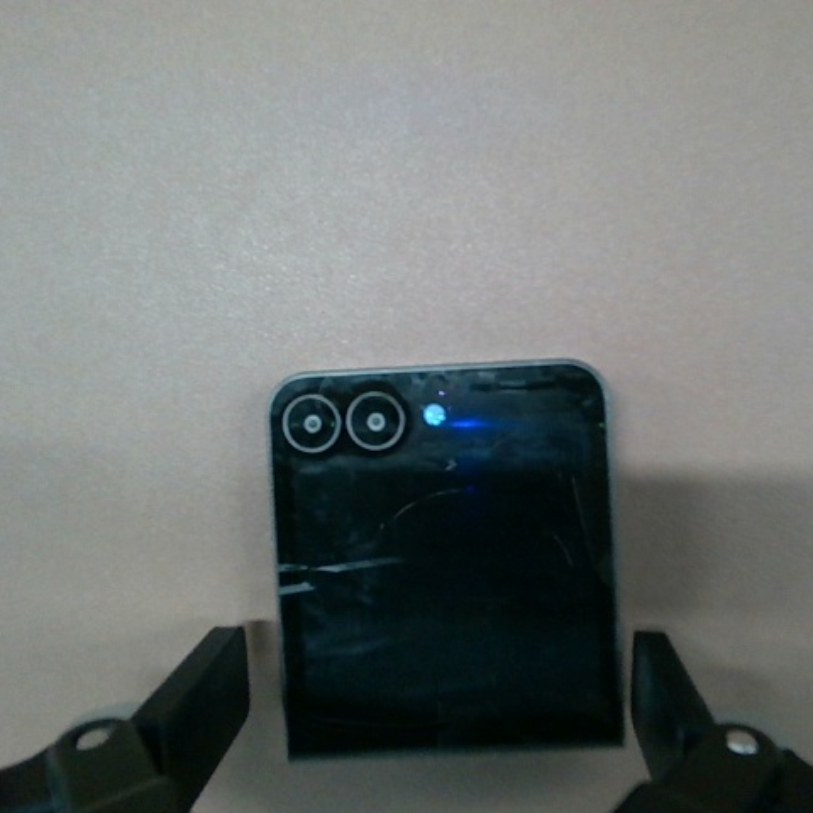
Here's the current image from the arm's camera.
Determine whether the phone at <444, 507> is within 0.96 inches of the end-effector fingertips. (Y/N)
N.
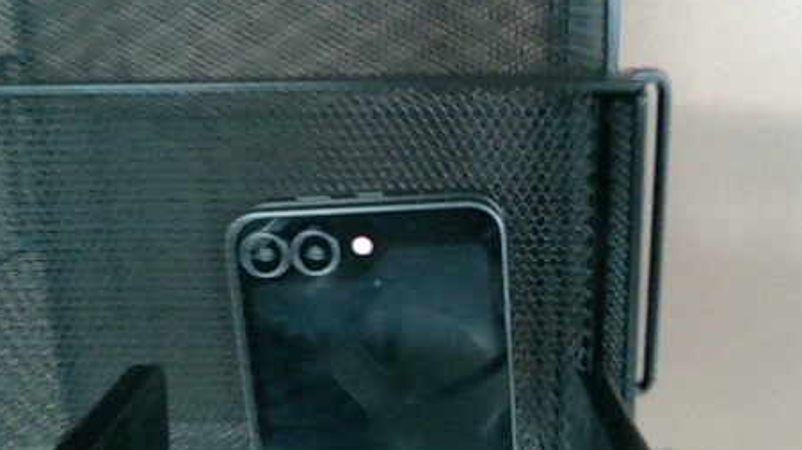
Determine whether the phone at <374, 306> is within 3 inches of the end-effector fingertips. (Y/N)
Y.
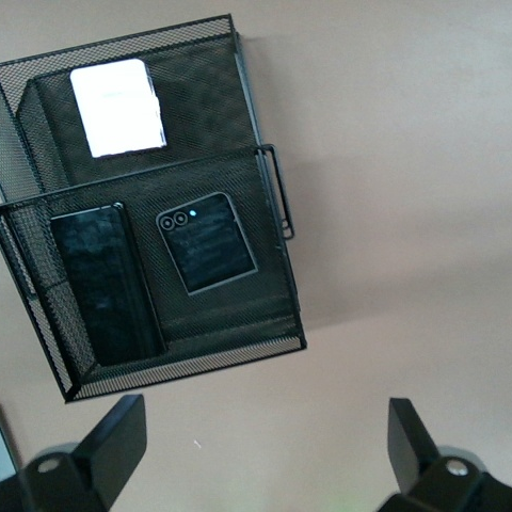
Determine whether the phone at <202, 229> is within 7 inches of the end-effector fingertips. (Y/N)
N.
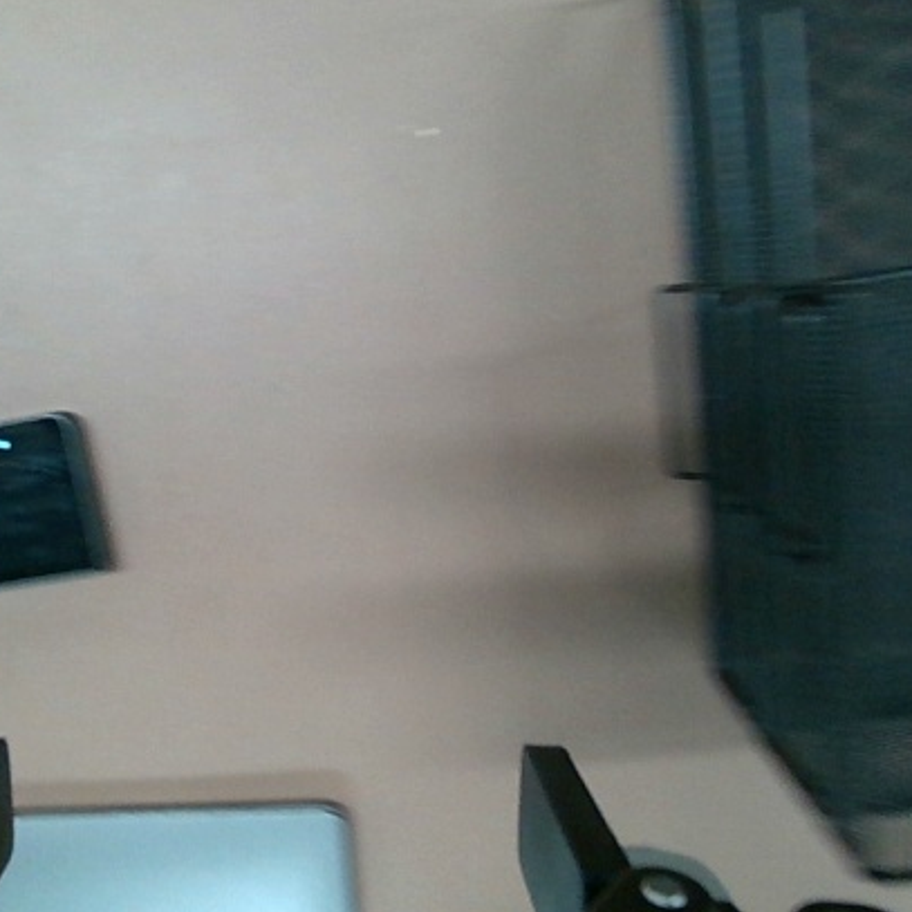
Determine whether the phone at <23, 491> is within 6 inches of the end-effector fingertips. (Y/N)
N.
